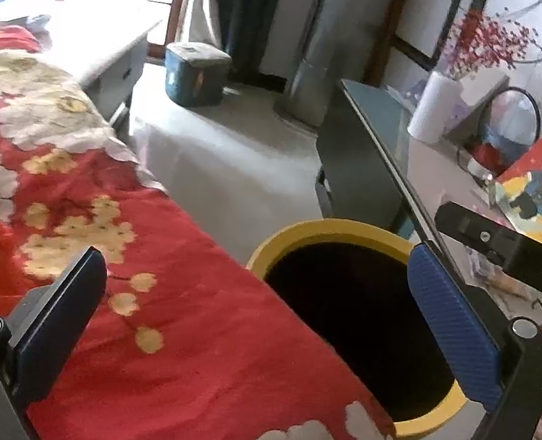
**Question:** what depth is the spot at pixel (116,402) at
A: 31.1 centimetres
B: 16.7 centimetres
C: 4.8 centimetres
D: 8.9 centimetres
**Answer:** B: 16.7 centimetres

**Question:** Find the depth of the spot at pixel (3,133).
A: 27.6 centimetres
B: 12.1 centimetres
C: 18.3 centimetres
**Answer:** A: 27.6 centimetres

**Question:** How much is the distance from the spot at pixel (3,220) to the spot at pixel (116,402)?
A: 25.1 centimetres
B: 10.2 centimetres
C: 6.5 centimetres
D: 16.0 centimetres
**Answer:** D: 16.0 centimetres

**Question:** Compute the depth of the spot at pixel (336,102) in camera coordinates.
A: 73.5 centimetres
B: 123.0 centimetres
**Answer:** B: 123.0 centimetres

**Question:** Need depth of the spot at pixel (484,250) from the camera.
A: 17.1 centimetres
B: 37.4 centimetres
**Answer:** A: 17.1 centimetres

